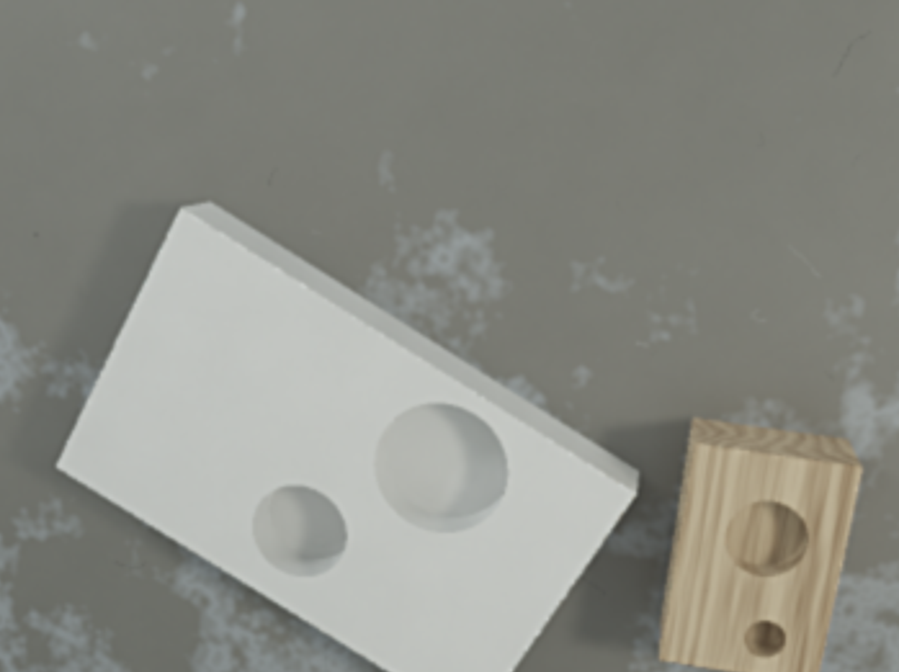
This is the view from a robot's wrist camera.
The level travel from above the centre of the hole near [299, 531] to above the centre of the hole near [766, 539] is 176 mm.
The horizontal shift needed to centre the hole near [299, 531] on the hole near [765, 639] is 180 mm.
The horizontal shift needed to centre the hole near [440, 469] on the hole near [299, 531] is 63 mm.
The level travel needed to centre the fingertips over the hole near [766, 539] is 104 mm.
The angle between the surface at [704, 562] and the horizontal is 0°.
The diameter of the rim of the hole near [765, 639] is 15 mm.
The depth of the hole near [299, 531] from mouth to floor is 19 mm.
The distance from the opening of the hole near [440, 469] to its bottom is 17 mm.
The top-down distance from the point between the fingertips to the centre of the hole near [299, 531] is 150 mm.
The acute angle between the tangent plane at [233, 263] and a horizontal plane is 1°.
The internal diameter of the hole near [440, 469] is 51 mm.
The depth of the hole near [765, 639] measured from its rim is 11 mm.
